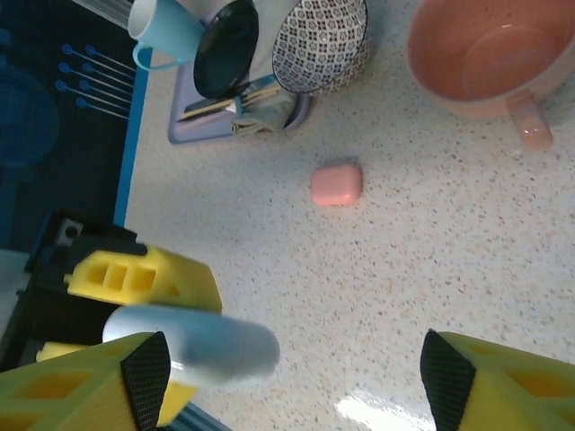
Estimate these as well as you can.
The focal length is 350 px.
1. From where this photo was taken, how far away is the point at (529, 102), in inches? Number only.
8.8
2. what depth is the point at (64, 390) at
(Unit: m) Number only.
0.070
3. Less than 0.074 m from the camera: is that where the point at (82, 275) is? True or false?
false
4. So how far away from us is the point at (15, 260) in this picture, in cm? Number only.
16.7
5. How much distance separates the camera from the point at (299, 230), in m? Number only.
0.418
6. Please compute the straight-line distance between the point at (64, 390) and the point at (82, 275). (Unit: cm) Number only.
8.7
